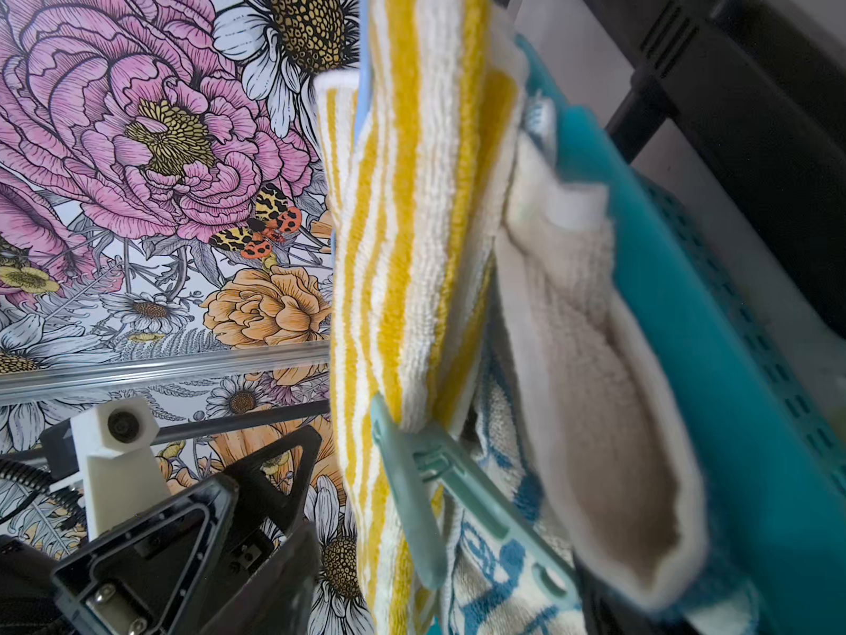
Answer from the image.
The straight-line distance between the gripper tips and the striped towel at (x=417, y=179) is 0.08 m.
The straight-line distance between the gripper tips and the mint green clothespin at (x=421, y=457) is 0.02 m.
